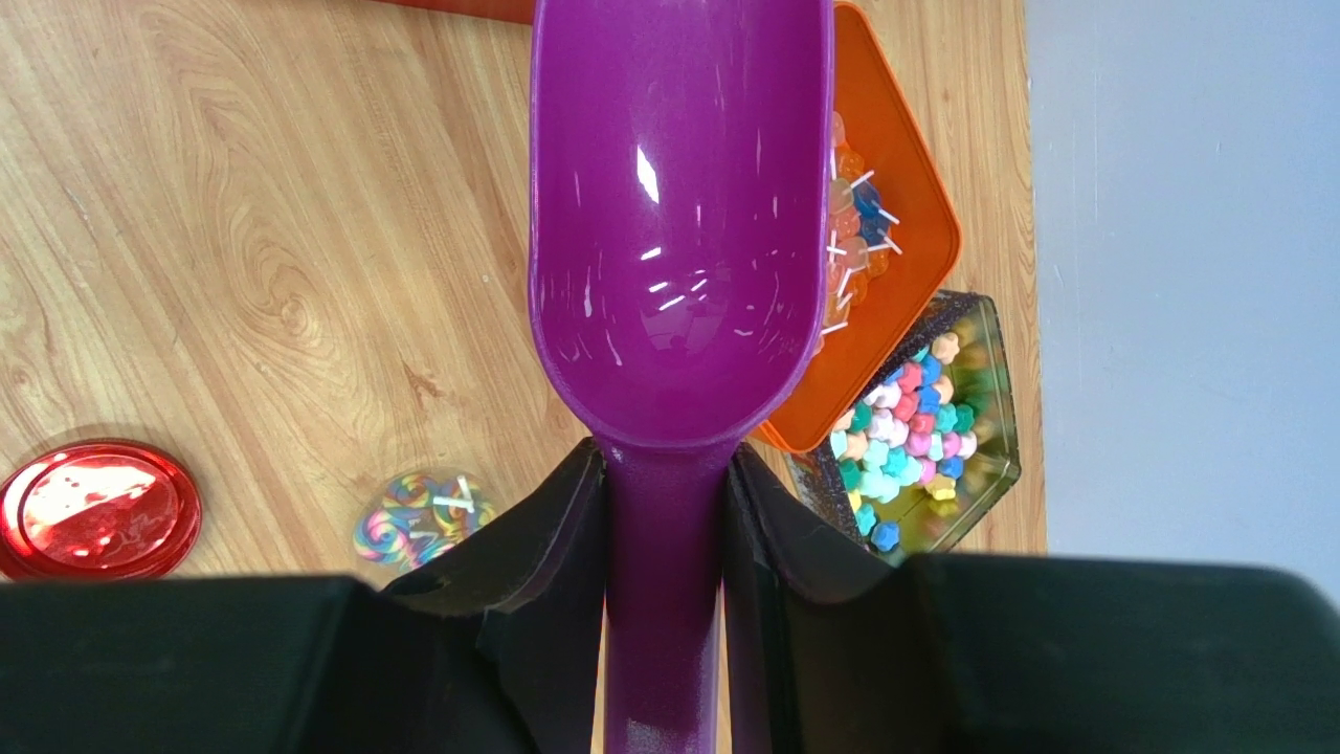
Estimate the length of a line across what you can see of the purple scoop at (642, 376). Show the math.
Actual size: about 4.3 cm
Opposite edges: (548, 376), (801, 377)
Apparent size = sqrt((801 - 548)^2 + (377 - 376)^2) = 253 px
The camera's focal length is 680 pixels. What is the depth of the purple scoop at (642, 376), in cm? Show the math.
Depth = focal length * actual size / apparent size = 680 * 4.3 / 253 = 11.6 cm
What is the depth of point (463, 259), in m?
0.32
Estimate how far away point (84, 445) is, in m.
0.26
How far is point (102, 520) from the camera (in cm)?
26.5
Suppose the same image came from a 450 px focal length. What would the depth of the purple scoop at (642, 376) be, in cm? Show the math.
Depth = focal length * actual size / apparent size = 450 * 4.3 / 253 = 7.6 cm
